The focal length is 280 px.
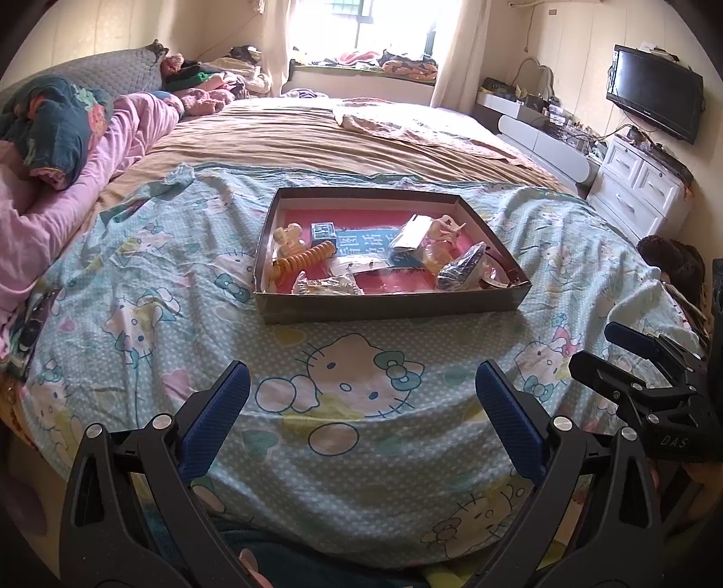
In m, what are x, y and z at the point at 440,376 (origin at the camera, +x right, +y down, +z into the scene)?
(0.070, 0.077, 0.231)

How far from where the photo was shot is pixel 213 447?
72 mm

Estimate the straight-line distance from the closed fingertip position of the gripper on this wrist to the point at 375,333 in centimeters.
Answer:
13.2

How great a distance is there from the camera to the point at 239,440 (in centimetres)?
17.2

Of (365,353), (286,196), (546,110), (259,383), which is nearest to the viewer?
(259,383)

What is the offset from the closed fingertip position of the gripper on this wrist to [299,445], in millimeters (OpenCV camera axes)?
(-45, 80, 49)

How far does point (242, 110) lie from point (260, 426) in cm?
144.8

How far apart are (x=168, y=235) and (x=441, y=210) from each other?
44.5cm

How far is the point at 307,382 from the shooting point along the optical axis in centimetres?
21.5

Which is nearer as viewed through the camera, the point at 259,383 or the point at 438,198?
the point at 259,383

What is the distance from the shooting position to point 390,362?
238mm

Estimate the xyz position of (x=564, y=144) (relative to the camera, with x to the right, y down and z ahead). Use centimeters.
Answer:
(135.6, -96.0, 130.0)

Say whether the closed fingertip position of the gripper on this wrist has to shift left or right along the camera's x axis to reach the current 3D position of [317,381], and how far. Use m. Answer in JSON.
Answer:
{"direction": "left", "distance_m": 0.035}

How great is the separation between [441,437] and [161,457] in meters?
0.20

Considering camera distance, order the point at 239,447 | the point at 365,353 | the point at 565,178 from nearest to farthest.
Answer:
the point at 239,447
the point at 365,353
the point at 565,178

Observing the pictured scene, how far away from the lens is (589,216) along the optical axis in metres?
0.59

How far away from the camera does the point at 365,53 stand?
7.354 ft

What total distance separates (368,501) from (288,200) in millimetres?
393

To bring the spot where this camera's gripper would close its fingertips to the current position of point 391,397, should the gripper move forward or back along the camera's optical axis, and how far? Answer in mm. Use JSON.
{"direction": "forward", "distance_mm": 83}

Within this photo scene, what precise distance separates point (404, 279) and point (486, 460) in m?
0.21

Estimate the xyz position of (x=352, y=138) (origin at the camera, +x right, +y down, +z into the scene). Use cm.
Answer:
(-2.5, -45.1, 74.7)

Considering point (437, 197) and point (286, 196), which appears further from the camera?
point (437, 197)

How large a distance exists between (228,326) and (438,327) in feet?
0.68

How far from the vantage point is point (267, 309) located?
244mm

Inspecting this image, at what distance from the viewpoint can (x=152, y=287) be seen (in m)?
0.26

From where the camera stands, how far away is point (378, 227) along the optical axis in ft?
1.29
